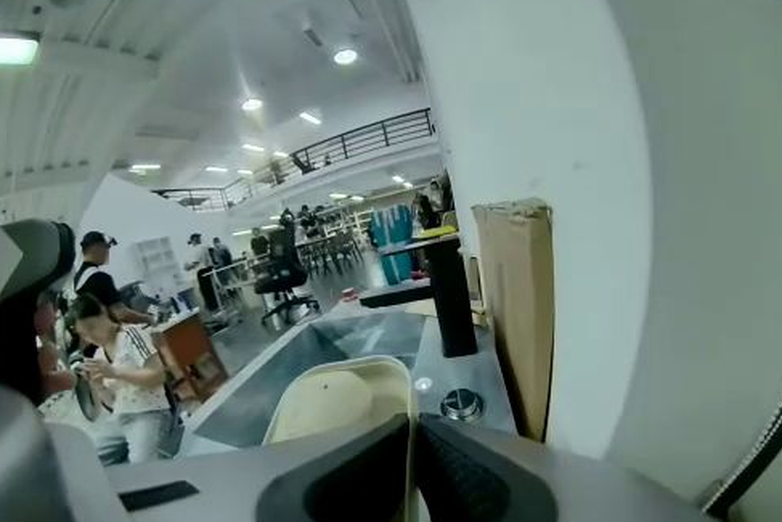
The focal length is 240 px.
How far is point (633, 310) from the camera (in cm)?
8.1
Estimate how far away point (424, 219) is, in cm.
531.1
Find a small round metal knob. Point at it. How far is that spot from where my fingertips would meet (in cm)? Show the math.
Where the fingertips would meet: at (403, 403), depth ≈ 10.7 cm
Small round metal knob: at (460, 402), depth ≈ 26.1 cm
Forward = object depth - fingertip depth = 26.1 - 10.7 = 15.4 cm
Right of the fingertips ≈ 5.5 cm
Down from the fingertips ≈ 7.6 cm
Total distance = √(forward² + right² + down²) = √(15.4² + 5.5² + 7.6²) = 18.0 cm
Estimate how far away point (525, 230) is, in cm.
17.3
